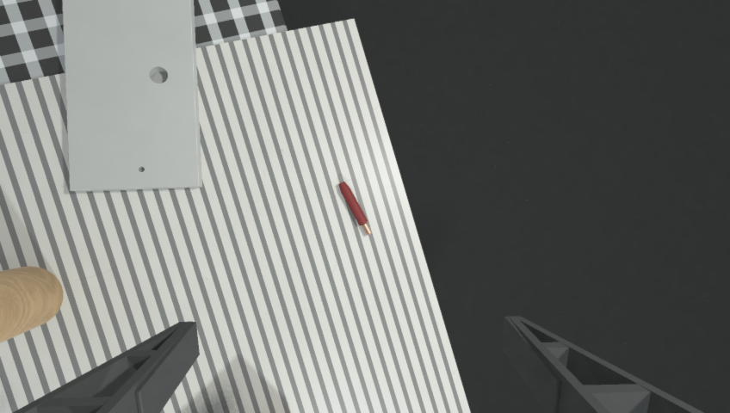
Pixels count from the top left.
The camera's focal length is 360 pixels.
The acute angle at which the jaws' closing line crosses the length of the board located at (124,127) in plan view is 87°.
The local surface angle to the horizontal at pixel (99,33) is 0°.
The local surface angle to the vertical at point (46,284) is 0°.
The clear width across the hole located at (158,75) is 0.013 metres.
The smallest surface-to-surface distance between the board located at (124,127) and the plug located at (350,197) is 0.111 metres.
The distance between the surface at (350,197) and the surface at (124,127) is 0.182 metres.
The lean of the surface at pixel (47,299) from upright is 0°.
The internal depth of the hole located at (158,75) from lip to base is 0.009 metres.
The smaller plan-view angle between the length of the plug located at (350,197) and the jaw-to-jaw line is 61°.
